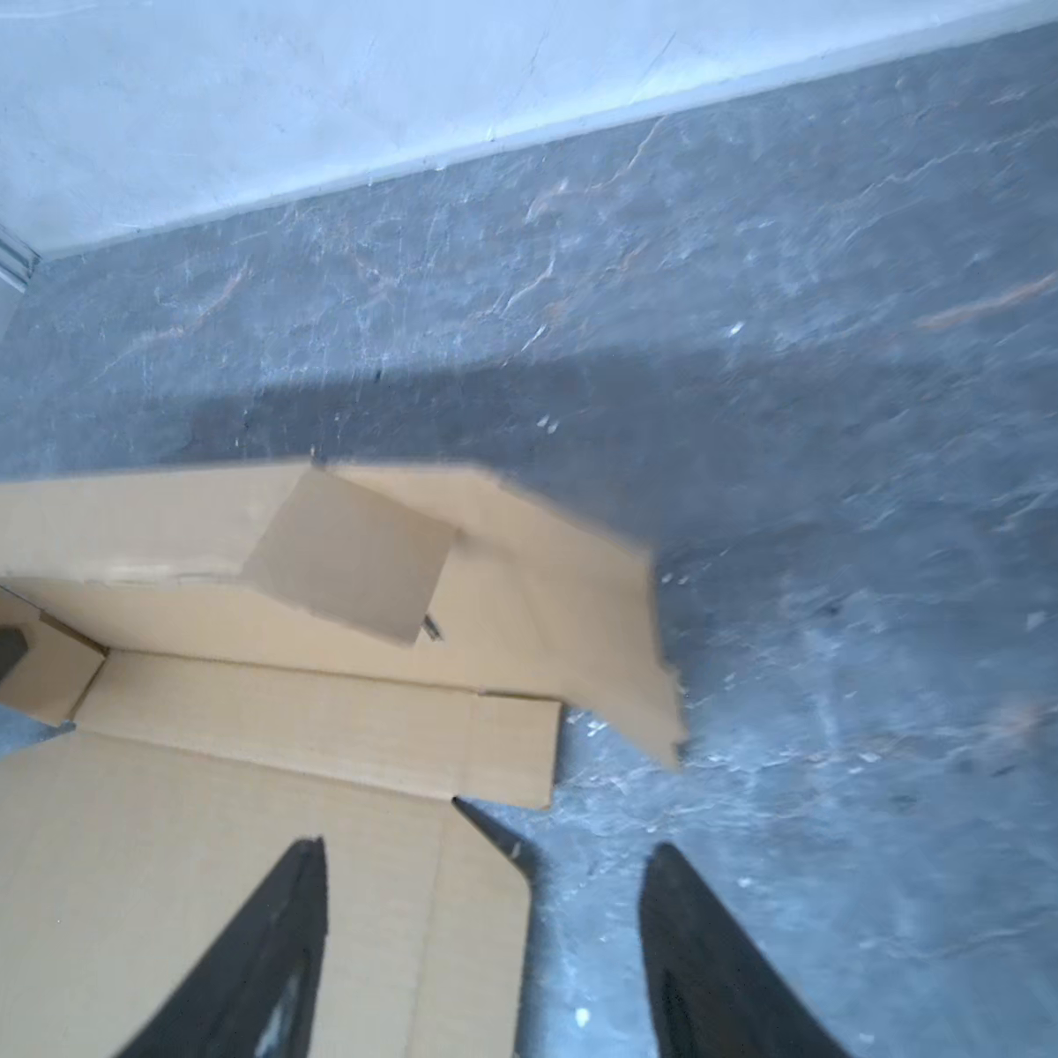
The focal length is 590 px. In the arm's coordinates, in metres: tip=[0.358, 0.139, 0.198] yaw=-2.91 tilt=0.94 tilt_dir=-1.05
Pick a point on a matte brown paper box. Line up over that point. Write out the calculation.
Matte brown paper box: at (312, 651)
Going straight down, the gripper lands at: (639, 834)
Gap right in the image ≈ -0.158 m
Gap up in the image ≈ 0.083 m
Image right, in the arm's axes = (cos(yaw), sin(yaw)) = (cos(-2.91), sin(-2.91)) = (-0.973, -0.230)
Image up, in the arm's axes = (-sin(yaw), cos(yaw)) = (0.230, -0.973)
Move = gap right × image right + gap up × image up = -0.158 × (-0.973, -0.230) + 0.083 × (0.230, -0.973) = (0.173, -0.044) m
Target = tip + move = (0.358, 0.139) + (0.173, -0.044) = (0.531, 0.095) m
Length of the move = √(0.173² + (-0.044)²) = 0.179 m
Lined up before moving (within 0.02 m)? 0.179 ≥ 0.02, so no
